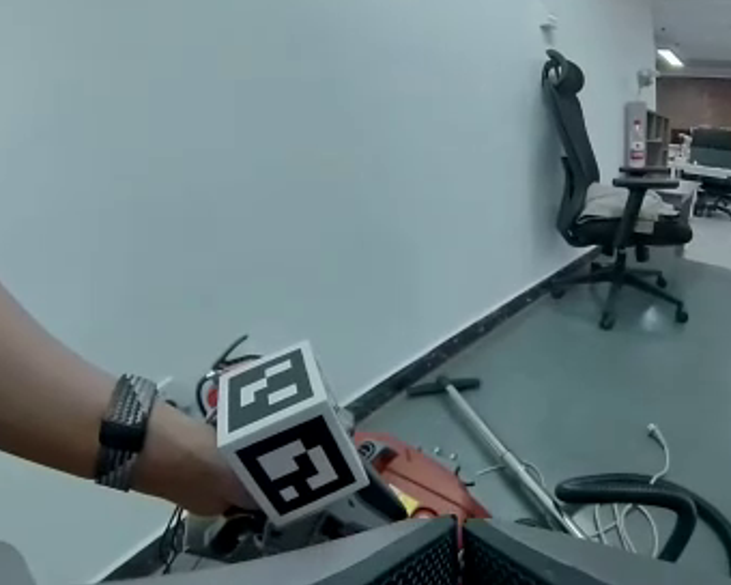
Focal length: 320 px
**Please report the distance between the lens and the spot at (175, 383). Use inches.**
30.0 in

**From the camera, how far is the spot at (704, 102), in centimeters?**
347.5 cm

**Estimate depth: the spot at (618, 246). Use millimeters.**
1021 mm

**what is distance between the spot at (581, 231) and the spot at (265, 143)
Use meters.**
1.184 m

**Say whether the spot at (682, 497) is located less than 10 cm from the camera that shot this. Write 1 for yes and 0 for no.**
0

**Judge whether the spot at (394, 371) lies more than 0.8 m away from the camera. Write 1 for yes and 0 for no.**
1

